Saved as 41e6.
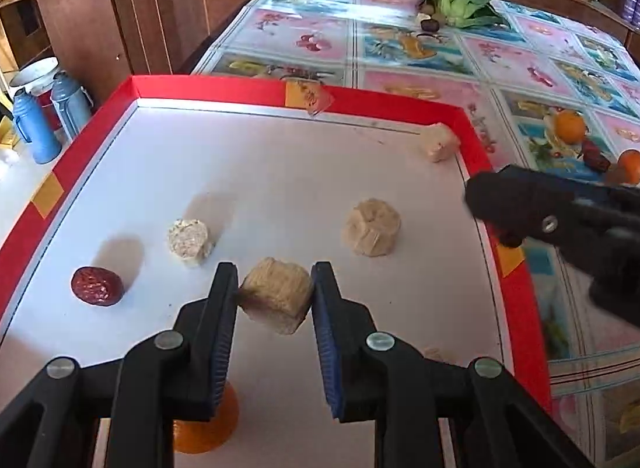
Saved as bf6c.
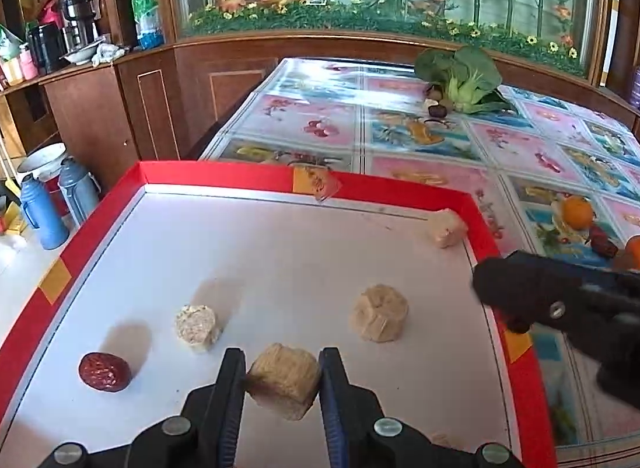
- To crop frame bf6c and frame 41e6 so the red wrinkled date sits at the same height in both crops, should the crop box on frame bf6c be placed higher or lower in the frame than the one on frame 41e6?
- lower
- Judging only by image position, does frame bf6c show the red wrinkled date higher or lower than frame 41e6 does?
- lower
